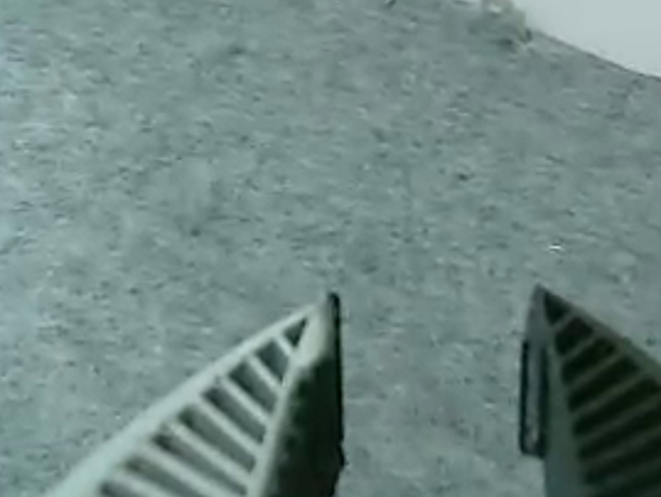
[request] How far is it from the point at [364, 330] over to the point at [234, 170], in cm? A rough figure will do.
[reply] 7 cm
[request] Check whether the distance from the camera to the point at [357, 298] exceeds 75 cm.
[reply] no
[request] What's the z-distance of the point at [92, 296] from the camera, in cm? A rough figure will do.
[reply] 30 cm
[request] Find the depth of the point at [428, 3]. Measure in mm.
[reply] 424 mm
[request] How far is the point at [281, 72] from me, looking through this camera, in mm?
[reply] 383 mm
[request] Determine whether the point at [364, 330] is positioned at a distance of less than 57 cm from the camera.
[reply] yes
